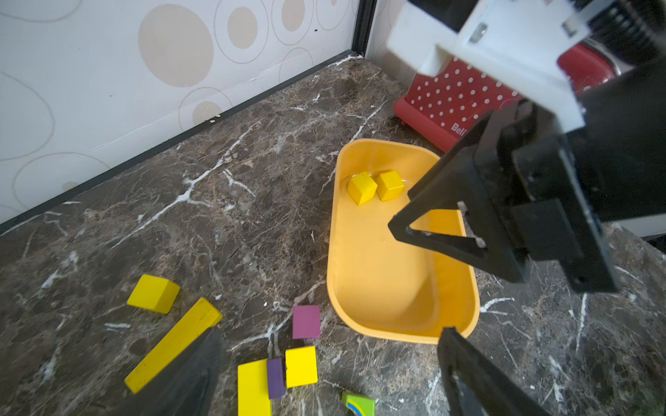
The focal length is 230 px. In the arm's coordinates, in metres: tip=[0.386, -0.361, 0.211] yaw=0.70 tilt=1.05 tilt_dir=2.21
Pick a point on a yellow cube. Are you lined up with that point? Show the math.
Yellow cube: pixel (300, 366)
Where the gripper would land, going straight down: (313, 356)
Error right in the image ≈ -0.012 m
Error up in the image ≈ -0.008 m
Image right, in the arm's axes = (cos(yaw), sin(yaw)) = (cos(0.70), sin(0.70)) = (0.765, 0.644)
Image up, in the arm's axes = (-sin(yaw), cos(yaw)) = (-0.644, 0.765)
Move = error right · image right + error up · image up = -0.012 · (0.765, 0.644) + (-0.008) · (-0.644, 0.765) = (-0.004, -0.014) m
Goal = tip + move = (0.386, -0.361) + (-0.004, -0.014) = (0.382, -0.375) m
Distance to move = √((-0.004)² + (-0.014)²) = 0.015 m
Lined up (within 0.02 m)? 0.015 < 0.02, so yes
